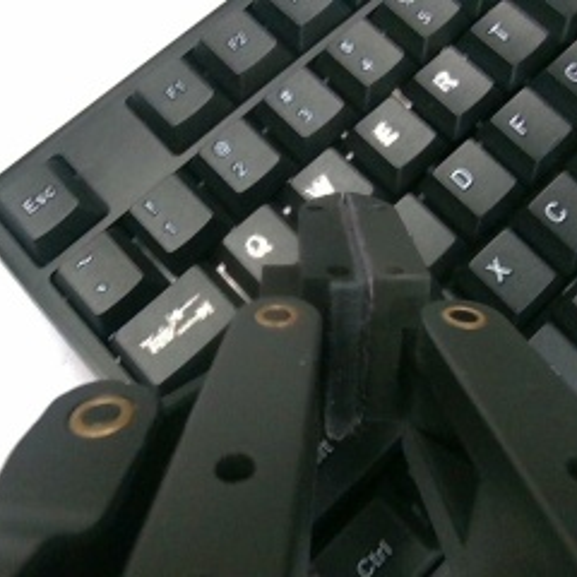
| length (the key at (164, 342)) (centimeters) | 2 |
